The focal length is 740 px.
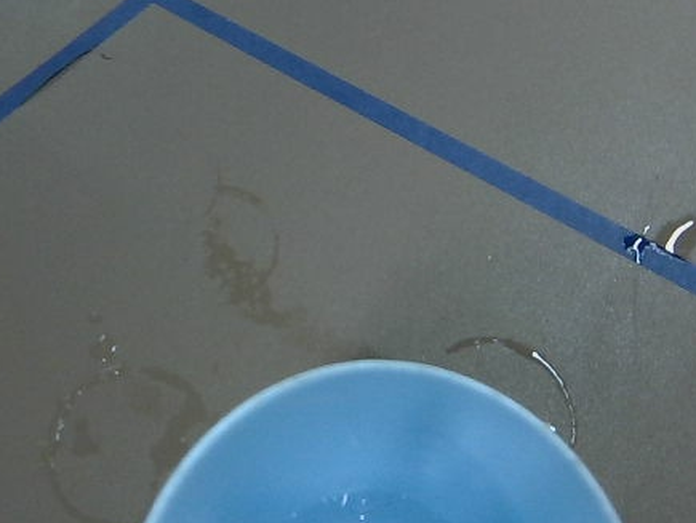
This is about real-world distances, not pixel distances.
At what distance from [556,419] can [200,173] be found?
13.7 cm

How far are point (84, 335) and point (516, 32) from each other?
0.193 metres

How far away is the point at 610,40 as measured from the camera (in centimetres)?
28.2

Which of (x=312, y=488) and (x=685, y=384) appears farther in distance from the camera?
(x=685, y=384)

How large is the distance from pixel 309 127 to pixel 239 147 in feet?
0.086

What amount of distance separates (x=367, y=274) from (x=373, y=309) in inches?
0.48

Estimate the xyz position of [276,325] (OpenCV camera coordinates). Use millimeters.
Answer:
(-22, 19, 223)

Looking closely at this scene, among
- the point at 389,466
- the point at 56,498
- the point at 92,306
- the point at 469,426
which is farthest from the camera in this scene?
the point at 92,306

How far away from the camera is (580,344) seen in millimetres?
221

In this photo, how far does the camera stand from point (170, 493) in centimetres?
13.6

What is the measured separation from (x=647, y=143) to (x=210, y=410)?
0.567 ft

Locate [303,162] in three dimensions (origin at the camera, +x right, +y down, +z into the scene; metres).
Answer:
(-0.015, -0.034, 0.252)

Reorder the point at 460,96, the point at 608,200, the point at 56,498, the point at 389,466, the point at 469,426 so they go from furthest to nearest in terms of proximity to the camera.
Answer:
the point at 460,96, the point at 608,200, the point at 56,498, the point at 389,466, the point at 469,426

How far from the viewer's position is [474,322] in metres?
0.224

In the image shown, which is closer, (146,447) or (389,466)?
(389,466)

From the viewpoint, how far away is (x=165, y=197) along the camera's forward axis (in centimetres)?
24.5

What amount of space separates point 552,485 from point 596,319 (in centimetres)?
9.9

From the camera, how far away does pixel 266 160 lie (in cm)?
25.3

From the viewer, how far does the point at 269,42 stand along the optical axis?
281 mm

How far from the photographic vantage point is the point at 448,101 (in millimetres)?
266

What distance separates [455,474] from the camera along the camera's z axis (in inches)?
6.43

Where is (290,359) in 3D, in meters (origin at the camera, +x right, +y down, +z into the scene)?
(-0.017, 0.029, 0.218)

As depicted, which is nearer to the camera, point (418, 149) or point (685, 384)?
point (685, 384)
